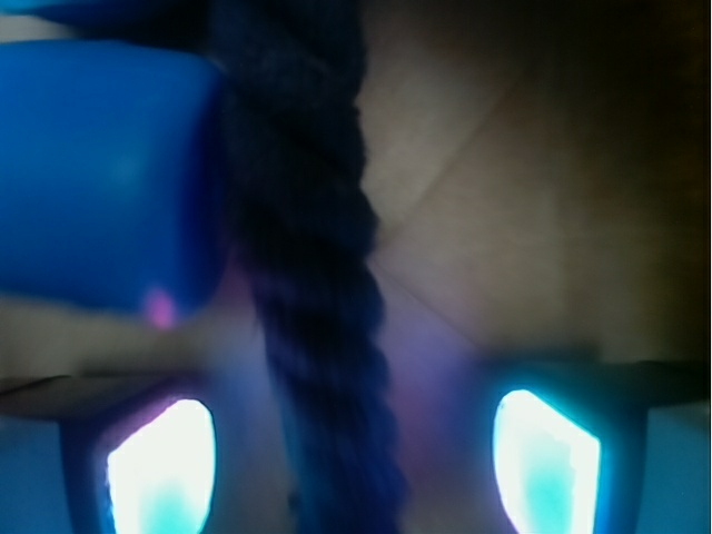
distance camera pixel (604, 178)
Around 74 mm.
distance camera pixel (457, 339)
Around 78 mm.
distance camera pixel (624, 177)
Around 73 mm.
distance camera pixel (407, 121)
Around 74 mm.
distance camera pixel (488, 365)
Around 78 mm.
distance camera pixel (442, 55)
Around 73 mm.
